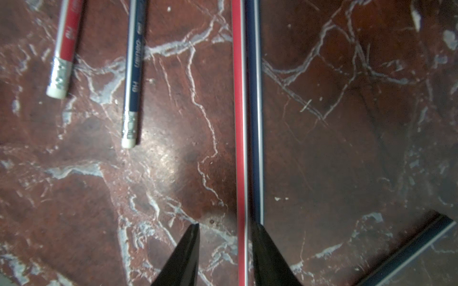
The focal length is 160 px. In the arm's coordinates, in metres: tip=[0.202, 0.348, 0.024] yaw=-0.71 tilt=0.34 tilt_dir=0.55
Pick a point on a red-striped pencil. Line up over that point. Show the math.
Red-striped pencil: pixel (67, 52)
Where the gripper would land: (223, 217)
Offset right in the image ≈ -0.081 m
Offset up in the image ≈ 0.093 m
Image right, in the arm's axes = (cos(yaw), sin(yaw)) = (cos(-0.71), sin(-0.71)) = (0.758, -0.652)
Image up, in the arm's axes = (-sin(yaw), cos(yaw)) = (0.652, 0.758)
Move = offset right × image right + offset up × image up = -0.081 × (0.758, -0.652) + 0.093 × (0.652, 0.758) = (-0.001, 0.123) m
New position = tip + move = (0.202, 0.348) + (-0.001, 0.123) = (0.201, 0.471) m
Length of the move = √((-0.001)² + 0.123²) = 0.123 m
Already lined up (within 0.02 m)? 0.123 ≥ 0.02, so no
